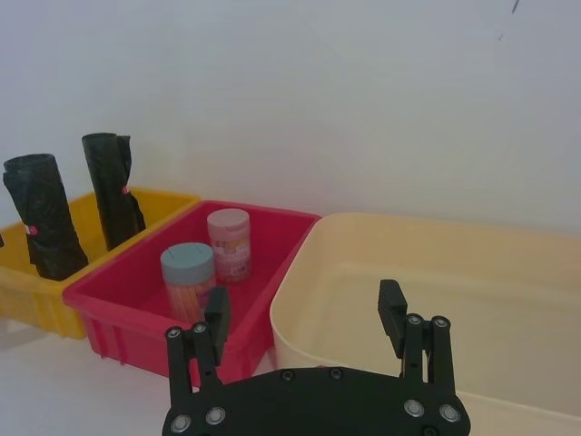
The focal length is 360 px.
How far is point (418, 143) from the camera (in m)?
0.44
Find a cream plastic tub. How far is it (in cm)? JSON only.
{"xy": [505, 283], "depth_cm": 41.0}
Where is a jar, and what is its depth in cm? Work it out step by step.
Position in the image: (186, 262)
Edge pixels: (166, 284), (214, 281)
Size in the image = √((214 − 166)² + (284 − 281)²) = 48 px
Actual size ≈ 4.4 cm
Depth = focal length × actual size ÷ size in the image = 360 × 4.4 ÷ 48 = 33.0 cm
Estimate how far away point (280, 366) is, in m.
0.27
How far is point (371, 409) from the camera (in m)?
0.10
